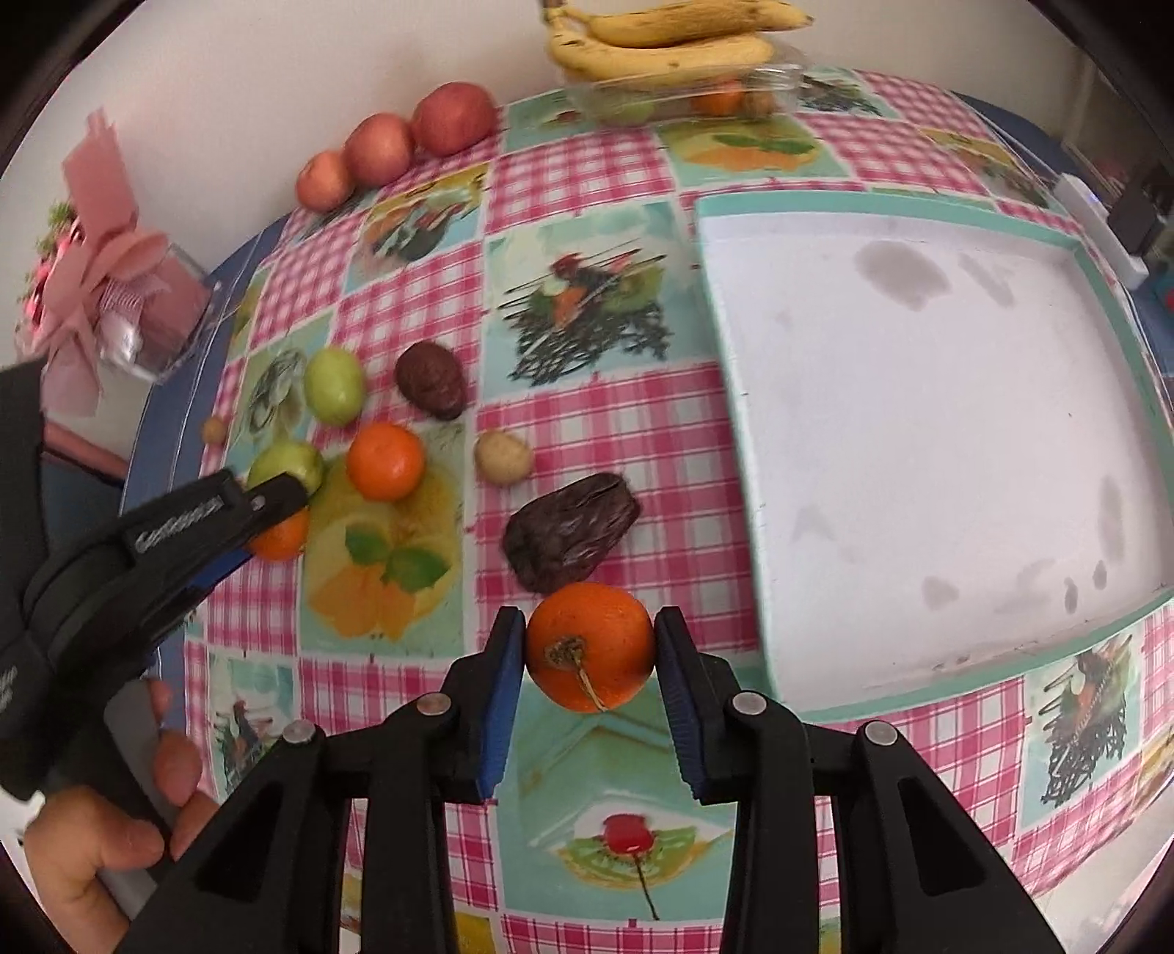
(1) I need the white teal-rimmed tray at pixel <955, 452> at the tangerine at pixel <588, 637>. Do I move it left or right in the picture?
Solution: left
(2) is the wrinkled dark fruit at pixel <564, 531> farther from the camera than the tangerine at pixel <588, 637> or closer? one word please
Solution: farther
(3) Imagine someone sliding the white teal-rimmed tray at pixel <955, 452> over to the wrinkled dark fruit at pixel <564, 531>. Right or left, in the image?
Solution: left
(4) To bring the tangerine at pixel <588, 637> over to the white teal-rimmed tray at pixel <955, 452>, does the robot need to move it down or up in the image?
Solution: up
